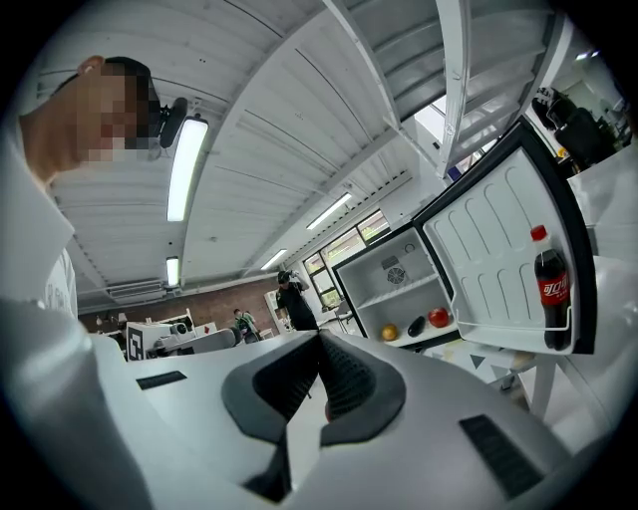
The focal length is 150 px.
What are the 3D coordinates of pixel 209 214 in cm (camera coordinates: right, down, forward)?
(-168.3, -63.8, 198.0)

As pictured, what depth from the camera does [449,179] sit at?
61.8 centimetres

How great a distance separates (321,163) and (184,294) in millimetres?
4495

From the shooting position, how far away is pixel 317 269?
14.353ft

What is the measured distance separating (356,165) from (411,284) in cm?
231.5

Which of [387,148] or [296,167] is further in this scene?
[387,148]

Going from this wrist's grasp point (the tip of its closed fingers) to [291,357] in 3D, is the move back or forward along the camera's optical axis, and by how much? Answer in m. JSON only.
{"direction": "back", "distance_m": 0.031}

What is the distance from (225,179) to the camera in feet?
5.286

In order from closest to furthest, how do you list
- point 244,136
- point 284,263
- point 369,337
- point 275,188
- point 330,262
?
point 369,337
point 244,136
point 275,188
point 330,262
point 284,263

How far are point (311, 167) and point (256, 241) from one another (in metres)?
2.171

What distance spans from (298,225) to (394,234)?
3011 mm

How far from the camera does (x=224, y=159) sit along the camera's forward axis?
136.7cm

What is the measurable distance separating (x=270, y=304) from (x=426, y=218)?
4.901 metres

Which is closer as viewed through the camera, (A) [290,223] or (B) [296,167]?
(B) [296,167]

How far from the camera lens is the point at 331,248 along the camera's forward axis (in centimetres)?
432.8

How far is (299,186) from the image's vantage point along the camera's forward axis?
7.917ft

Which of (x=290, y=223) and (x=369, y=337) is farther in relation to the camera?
(x=290, y=223)

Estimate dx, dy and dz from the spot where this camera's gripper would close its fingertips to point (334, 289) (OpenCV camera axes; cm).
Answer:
(43.5, 89.4, 409.3)

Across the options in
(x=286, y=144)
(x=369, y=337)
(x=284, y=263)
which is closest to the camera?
(x=369, y=337)

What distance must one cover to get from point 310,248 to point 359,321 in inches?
155.24

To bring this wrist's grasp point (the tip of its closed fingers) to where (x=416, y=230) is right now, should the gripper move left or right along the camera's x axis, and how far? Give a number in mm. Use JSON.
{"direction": "right", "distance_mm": 349}

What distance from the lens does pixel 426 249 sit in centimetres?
46.4

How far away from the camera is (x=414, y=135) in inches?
72.86

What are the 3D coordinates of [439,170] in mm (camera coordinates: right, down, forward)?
(626, -446, 602)

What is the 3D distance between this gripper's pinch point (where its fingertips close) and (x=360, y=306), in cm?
58.2

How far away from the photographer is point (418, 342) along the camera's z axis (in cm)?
48.0

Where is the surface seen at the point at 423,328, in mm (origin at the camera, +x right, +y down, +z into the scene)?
(446, 311, 537)
